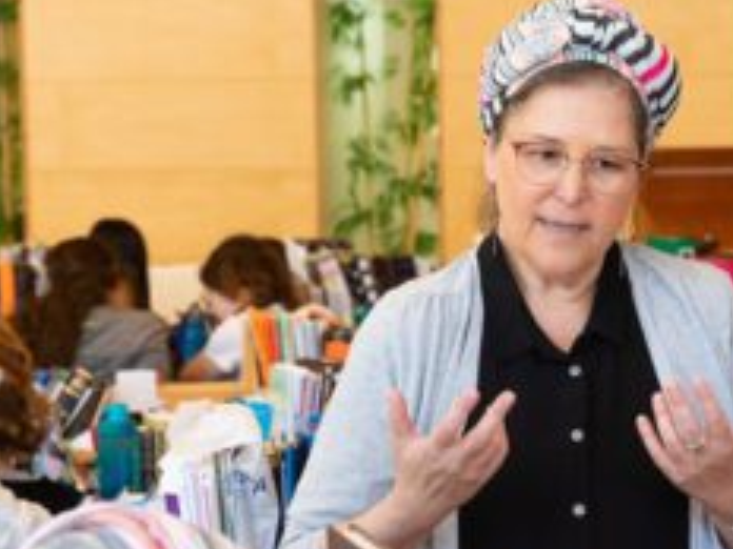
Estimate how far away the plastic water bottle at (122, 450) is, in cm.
530.9
